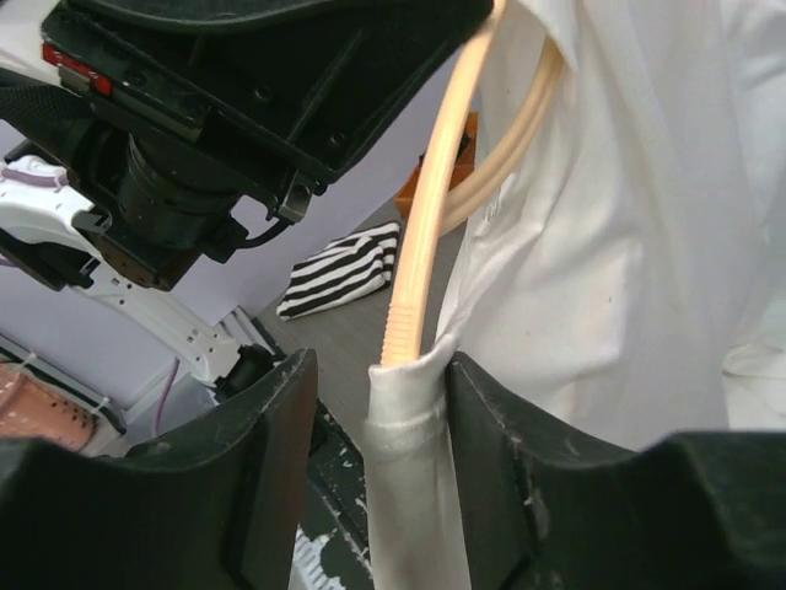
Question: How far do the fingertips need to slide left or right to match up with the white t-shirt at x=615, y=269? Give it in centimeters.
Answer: Right 8.5cm

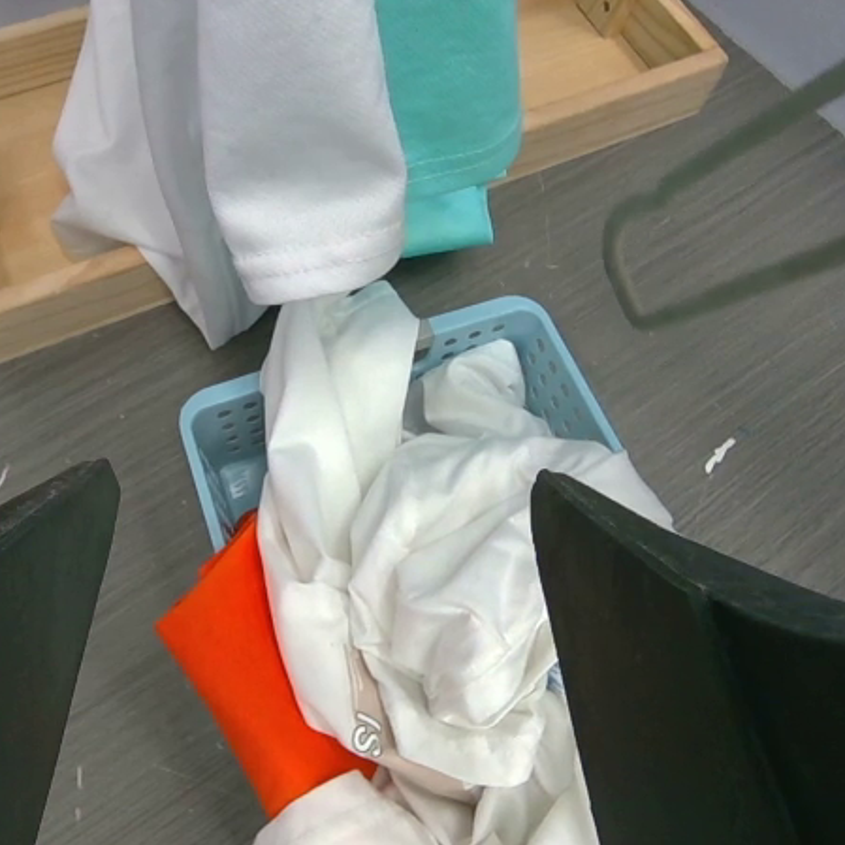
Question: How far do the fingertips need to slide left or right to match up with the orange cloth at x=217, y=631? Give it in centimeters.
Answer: Left 4.7cm

